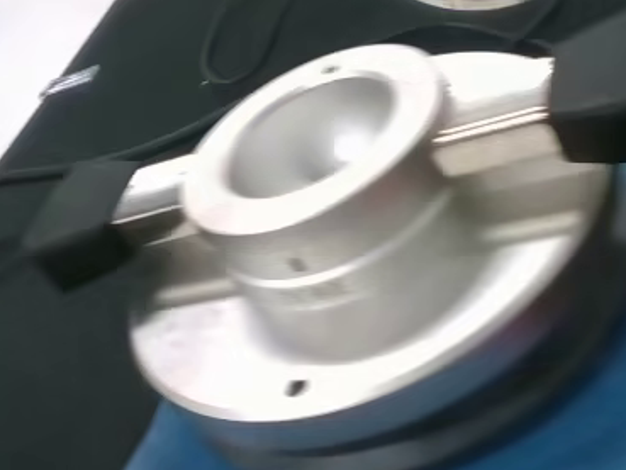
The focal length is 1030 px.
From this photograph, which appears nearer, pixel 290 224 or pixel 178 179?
pixel 290 224

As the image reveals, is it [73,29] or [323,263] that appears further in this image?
[73,29]

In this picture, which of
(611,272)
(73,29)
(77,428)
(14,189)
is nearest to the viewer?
(611,272)

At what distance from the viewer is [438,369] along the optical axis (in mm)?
228

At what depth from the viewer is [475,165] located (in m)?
0.252

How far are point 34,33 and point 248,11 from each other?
3.068 metres

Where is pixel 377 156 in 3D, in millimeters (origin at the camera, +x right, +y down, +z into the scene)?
(16, -19, 248)

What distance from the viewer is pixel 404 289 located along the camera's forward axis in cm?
25.1

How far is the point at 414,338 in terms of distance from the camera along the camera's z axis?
0.774 feet

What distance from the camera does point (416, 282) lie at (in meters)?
0.250

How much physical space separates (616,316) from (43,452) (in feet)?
0.868

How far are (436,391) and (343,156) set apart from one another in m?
0.081

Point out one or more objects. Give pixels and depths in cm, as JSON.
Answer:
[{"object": "metal block", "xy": [377, 260], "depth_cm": 25.2}]

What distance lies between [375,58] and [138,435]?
7.84 inches

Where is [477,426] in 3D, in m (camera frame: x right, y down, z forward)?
(0.038, 0.045, 0.243)

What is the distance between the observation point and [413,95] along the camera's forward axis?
26.0 cm

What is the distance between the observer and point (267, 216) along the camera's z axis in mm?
252

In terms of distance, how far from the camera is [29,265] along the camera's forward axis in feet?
1.842
